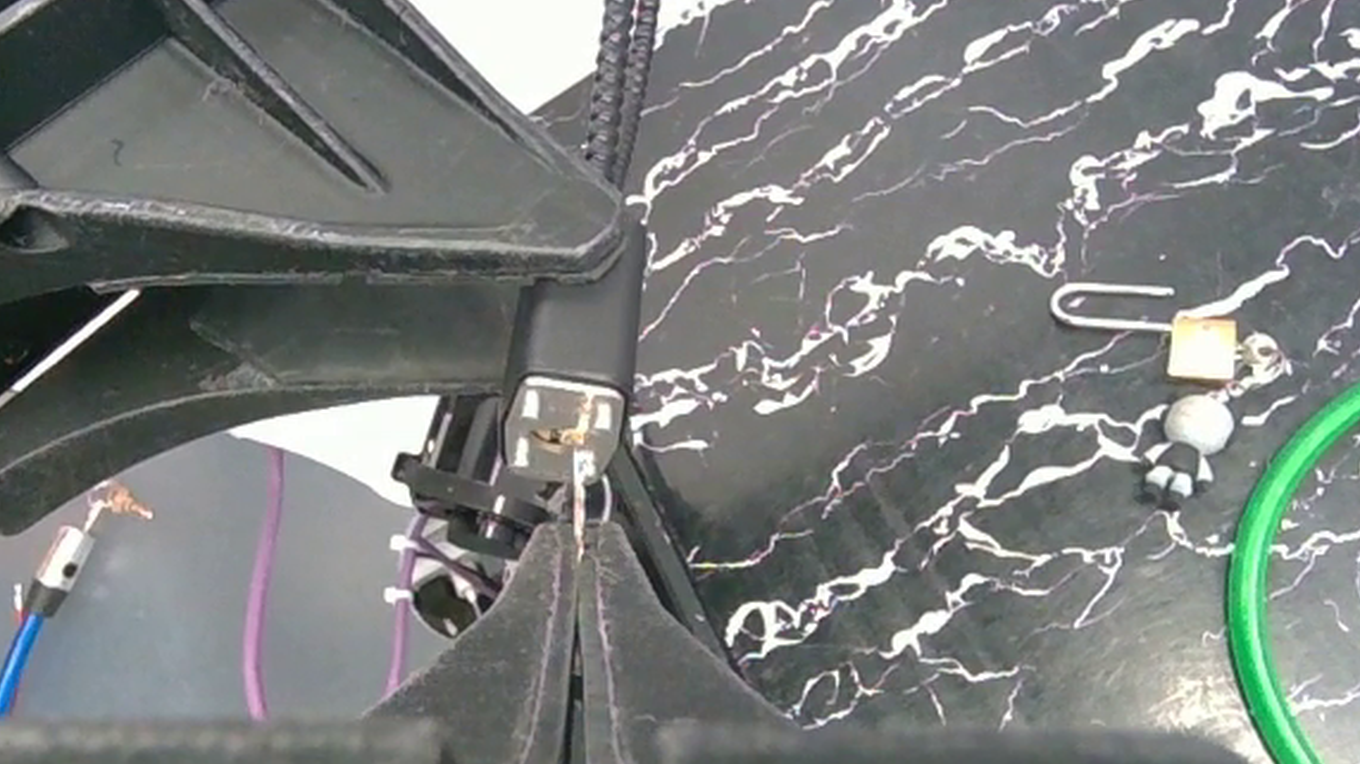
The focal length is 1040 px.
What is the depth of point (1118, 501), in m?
0.468
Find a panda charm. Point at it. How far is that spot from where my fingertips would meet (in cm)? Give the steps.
Where the fingertips would meet: at (579, 545), depth ≈ 14.9 cm
Panda charm: at (1196, 424), depth ≈ 45.2 cm
Ahead = object depth - fingertip depth = 45.2 - 14.9 = 30.3 cm
Right of the fingertips ≈ 26.8 cm
Down from the fingertips ≈ -1.4 cm
Distance = sqrt(ahead^2 + right^2 + down^2) = sqrt(30.3^2 + 26.8^2 + (-1.4)^2) = 40.5 cm
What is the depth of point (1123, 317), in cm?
49.5
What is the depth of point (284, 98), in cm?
14.8
